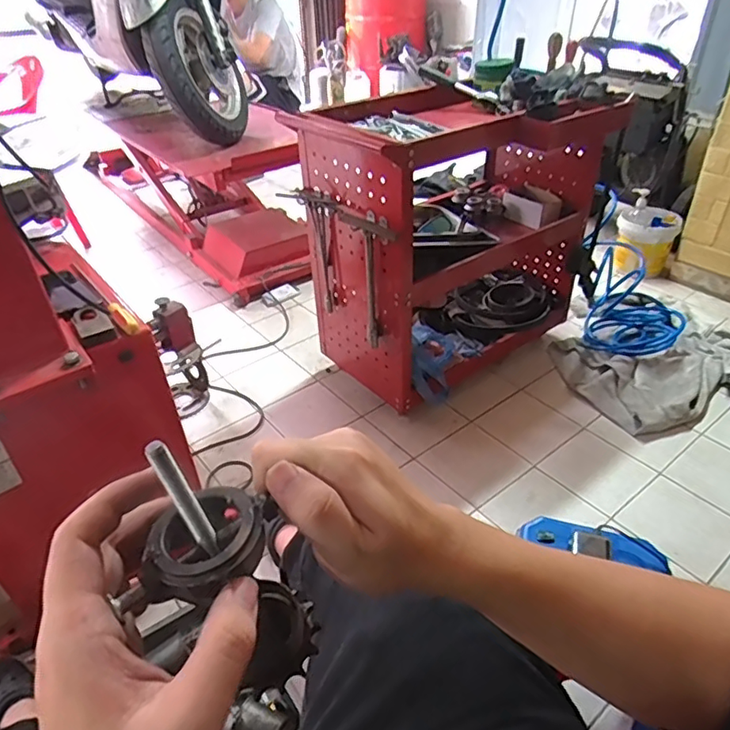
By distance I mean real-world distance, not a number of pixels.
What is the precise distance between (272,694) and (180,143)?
81.98 inches

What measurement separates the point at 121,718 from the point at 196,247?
232.6 cm

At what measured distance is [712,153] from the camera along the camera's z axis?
208.4 centimetres

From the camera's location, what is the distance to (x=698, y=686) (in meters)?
0.297

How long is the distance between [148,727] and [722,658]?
28.9cm

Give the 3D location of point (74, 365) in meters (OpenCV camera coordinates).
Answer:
(-0.416, 0.001, 0.798)

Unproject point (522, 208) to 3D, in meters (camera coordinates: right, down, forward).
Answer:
(0.465, -0.463, 1.649)

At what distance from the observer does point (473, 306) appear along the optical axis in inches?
69.07

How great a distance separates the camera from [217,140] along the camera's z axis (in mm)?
1893

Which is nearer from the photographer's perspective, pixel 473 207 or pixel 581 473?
pixel 581 473

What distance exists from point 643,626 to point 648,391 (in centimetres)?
143.4

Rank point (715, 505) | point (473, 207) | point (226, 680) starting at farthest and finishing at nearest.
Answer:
point (473, 207) > point (715, 505) > point (226, 680)

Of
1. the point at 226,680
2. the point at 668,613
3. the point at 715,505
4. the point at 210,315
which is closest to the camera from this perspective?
the point at 226,680

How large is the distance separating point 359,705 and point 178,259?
7.339 feet

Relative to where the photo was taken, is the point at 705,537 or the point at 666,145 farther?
the point at 666,145

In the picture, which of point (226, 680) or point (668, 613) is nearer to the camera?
point (226, 680)

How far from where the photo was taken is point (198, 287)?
2.150 m

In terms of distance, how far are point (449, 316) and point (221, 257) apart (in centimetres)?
95.6

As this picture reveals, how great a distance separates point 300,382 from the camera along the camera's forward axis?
5.418 ft

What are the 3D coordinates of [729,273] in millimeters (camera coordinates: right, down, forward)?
(1373, -344, 2100)

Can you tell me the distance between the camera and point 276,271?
2065 mm

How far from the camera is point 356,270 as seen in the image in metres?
1.356

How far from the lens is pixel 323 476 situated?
252 mm
